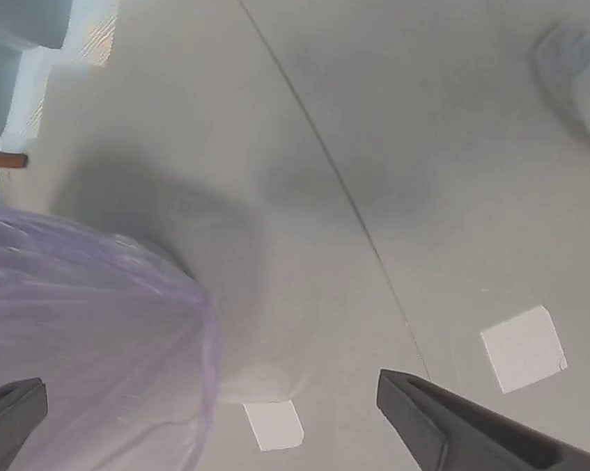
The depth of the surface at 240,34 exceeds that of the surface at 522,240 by 7.4 cm.
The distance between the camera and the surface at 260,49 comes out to 28.8 cm.
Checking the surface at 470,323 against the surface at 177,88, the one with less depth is the surface at 470,323.
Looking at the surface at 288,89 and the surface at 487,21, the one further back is the surface at 288,89.
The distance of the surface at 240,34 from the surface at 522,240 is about 27.7 cm.
